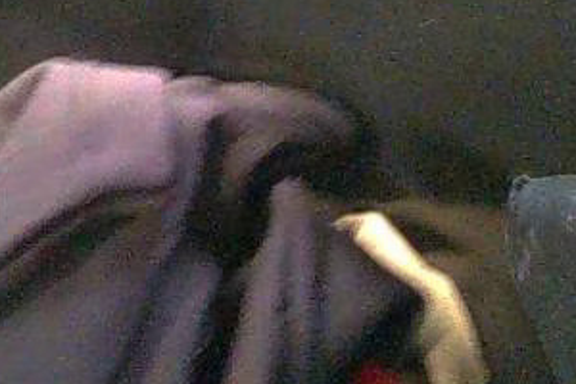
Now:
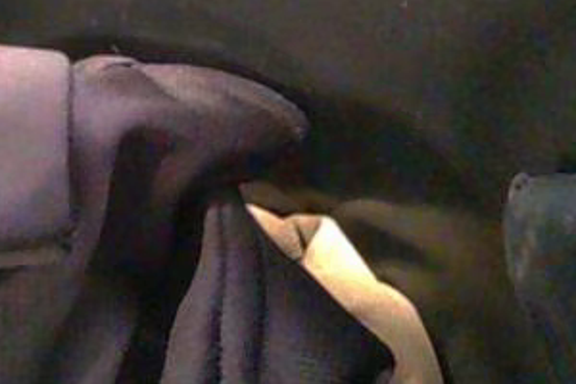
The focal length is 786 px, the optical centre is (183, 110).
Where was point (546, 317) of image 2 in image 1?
on the gripper
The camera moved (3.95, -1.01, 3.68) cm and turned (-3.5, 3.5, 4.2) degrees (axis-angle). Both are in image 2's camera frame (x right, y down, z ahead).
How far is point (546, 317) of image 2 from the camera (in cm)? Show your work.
Same point in image 1: it moves with the camera, so can't triangulate
Estimated depth ≈ 9.5 cm
